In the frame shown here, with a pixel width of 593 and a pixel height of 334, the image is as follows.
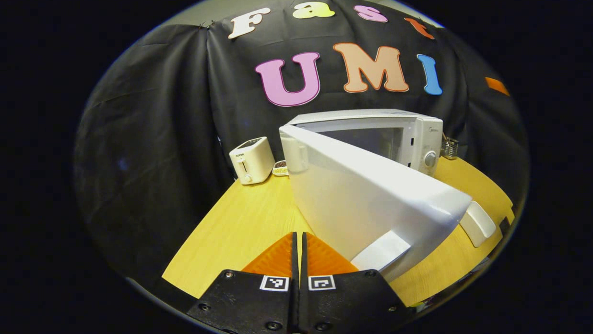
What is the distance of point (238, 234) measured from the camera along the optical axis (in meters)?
0.322

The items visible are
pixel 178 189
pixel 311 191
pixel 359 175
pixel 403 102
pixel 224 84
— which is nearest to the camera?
pixel 359 175

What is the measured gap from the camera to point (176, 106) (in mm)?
463

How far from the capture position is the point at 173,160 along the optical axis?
0.469 metres

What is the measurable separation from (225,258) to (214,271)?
4.6cm

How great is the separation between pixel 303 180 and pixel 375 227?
17.7cm

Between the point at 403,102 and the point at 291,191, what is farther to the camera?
the point at 403,102

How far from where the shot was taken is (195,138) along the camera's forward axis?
58.6 centimetres

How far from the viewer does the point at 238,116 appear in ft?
2.355

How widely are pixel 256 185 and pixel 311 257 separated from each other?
485 millimetres

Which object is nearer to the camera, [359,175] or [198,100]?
[359,175]

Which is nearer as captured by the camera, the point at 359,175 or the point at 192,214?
the point at 359,175

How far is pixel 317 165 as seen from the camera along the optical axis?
0.196 m

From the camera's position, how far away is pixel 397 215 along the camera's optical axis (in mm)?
84

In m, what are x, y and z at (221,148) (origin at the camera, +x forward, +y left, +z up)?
(0.747, 0.400, 0.115)

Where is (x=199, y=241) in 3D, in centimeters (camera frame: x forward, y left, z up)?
(29.4, 25.3, -21.9)

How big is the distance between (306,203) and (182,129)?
2.035ft

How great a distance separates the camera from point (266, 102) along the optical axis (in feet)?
2.218

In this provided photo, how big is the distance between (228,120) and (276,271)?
0.793 metres

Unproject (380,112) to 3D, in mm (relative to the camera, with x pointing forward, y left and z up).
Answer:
(372, -242, 182)

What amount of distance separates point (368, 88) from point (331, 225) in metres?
0.684

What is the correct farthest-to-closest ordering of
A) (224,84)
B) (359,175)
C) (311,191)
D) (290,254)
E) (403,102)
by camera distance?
(224,84), (403,102), (311,191), (359,175), (290,254)

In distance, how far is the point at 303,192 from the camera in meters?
0.293
